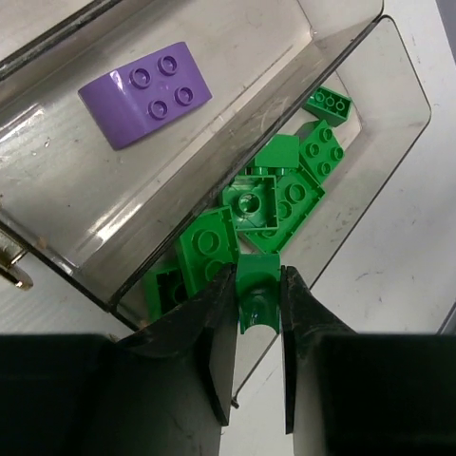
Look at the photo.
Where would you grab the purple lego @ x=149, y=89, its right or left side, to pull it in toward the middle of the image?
right
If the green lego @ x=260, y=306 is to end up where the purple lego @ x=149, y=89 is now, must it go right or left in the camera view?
left
